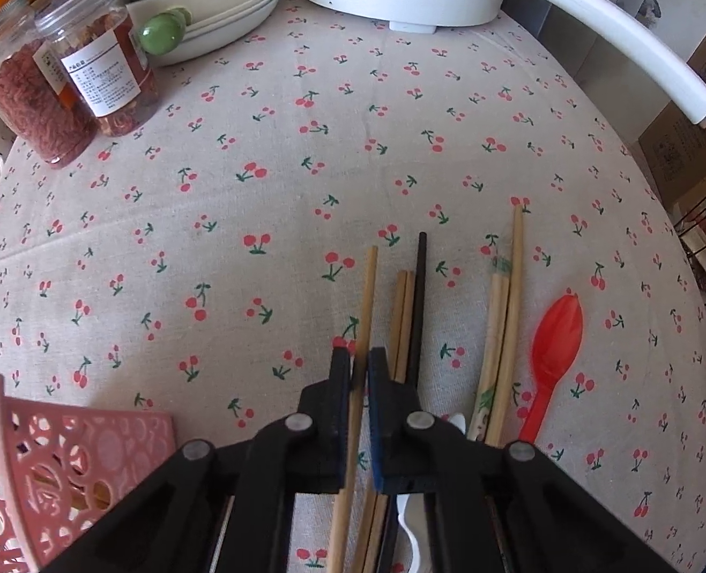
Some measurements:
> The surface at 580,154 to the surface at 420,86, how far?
13.0 cm
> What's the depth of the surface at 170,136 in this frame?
17.8 cm
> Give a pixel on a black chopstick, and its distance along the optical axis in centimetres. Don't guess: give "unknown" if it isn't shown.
420,303, 14.9 cm
